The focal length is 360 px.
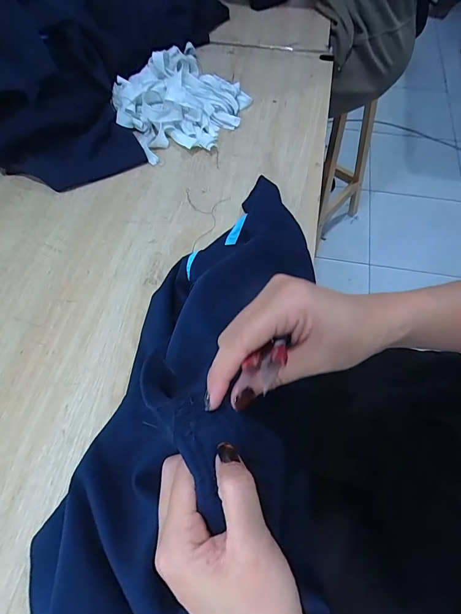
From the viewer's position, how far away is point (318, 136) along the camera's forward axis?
56.4 centimetres

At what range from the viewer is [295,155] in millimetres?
551

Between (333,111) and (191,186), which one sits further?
(333,111)

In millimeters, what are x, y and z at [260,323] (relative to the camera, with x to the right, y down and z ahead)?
(18, 10, 214)

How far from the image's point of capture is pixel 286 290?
223 mm

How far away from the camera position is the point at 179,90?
52.7 centimetres

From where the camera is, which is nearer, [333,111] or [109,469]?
[109,469]

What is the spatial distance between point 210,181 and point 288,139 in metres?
0.150

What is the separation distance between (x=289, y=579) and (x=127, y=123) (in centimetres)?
59.0

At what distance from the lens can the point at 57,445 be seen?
1.173 feet

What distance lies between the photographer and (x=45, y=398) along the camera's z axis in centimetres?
37.9

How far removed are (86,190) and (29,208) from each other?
0.262 ft

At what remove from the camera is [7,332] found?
0.415 meters

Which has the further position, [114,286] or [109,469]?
[114,286]

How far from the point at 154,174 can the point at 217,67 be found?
11.34 inches

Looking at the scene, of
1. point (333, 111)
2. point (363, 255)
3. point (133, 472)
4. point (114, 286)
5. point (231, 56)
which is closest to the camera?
point (133, 472)

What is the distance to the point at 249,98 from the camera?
1.965ft

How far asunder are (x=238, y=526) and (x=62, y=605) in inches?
7.48

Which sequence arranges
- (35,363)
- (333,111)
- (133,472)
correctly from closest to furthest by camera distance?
(133,472) < (35,363) < (333,111)

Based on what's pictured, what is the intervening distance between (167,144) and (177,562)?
53.0 cm

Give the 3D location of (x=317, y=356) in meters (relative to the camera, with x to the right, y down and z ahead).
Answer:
(0.054, 0.031, 0.226)

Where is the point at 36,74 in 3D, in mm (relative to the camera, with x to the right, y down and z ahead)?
(-251, -301, 472)

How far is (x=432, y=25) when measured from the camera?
1.911 metres
